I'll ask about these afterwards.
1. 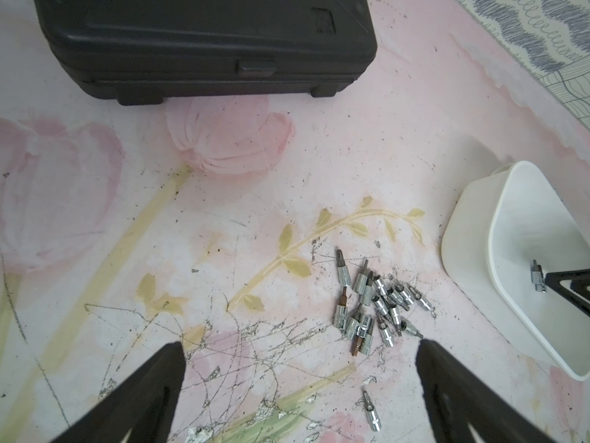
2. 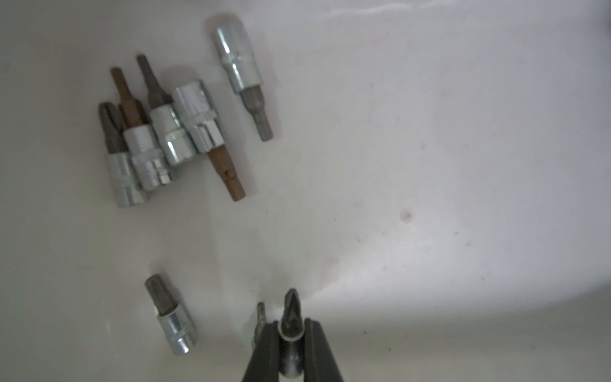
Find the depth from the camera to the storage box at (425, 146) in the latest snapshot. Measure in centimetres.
9.3
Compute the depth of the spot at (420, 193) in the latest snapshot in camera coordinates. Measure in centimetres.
9.8
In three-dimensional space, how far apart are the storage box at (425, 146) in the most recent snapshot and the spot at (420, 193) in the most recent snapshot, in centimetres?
1.6
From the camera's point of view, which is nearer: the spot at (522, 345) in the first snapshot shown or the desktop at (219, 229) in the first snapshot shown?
desktop at (219, 229) in the first snapshot shown
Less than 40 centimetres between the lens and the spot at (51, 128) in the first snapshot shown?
Yes
